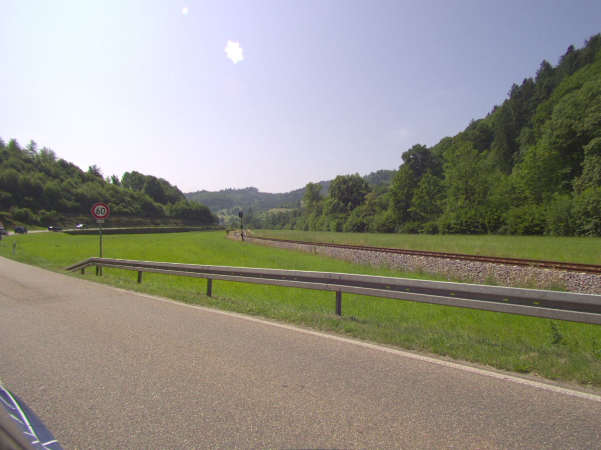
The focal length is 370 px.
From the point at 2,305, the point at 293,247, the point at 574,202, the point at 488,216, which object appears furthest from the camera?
the point at 488,216

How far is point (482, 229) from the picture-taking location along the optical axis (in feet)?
191

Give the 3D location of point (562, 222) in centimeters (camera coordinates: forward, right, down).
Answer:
(4615, 3326, -32)

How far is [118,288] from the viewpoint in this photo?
10800mm

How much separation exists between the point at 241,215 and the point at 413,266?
4606cm

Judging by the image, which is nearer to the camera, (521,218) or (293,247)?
(293,247)

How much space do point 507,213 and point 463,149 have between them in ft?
41.6

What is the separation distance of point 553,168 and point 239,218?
4819 centimetres

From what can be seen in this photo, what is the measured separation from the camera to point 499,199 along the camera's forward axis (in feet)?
192

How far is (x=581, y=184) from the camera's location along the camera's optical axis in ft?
251

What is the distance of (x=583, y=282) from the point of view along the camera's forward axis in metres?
10.5

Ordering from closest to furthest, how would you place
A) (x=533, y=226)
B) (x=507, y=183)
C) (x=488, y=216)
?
(x=533, y=226) → (x=488, y=216) → (x=507, y=183)

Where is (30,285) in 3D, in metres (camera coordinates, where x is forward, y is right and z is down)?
(11.66, -8.11, 1.79)

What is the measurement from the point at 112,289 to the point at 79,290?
887 millimetres

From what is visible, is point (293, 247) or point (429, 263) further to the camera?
point (293, 247)

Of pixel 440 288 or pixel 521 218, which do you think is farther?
pixel 521 218

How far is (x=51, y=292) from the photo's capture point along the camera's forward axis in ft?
33.8

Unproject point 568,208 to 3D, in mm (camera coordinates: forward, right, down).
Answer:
(45563, 33613, -2055)

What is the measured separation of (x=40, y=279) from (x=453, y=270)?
16.1m

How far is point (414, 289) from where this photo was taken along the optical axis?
12495mm

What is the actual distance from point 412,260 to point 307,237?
97.5 ft

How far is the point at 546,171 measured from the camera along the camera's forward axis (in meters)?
51.7

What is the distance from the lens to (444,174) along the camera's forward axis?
67.6 m
